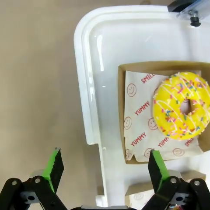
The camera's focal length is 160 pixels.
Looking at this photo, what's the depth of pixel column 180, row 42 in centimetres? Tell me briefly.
Pixel column 180, row 42 sits 20.2 cm from the camera.
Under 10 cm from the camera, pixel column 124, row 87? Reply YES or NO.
NO
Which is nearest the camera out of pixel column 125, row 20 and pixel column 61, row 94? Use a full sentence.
Of the two, pixel column 125, row 20 and pixel column 61, row 94, the one nearest the camera is pixel column 125, row 20.
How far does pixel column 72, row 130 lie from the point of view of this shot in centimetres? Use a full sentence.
The z-distance from the camera to pixel column 72, row 130 is 23.6 cm.
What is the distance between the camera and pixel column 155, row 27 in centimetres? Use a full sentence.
Looking through the camera, pixel column 155, row 27 is about 19.3 cm away.
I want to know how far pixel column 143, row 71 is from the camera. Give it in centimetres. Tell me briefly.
Pixel column 143, row 71 sits 20.7 cm from the camera.
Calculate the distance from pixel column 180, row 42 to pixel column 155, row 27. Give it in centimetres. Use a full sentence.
The segment joining pixel column 180, row 42 and pixel column 155, row 27 has a length of 4.3 cm.
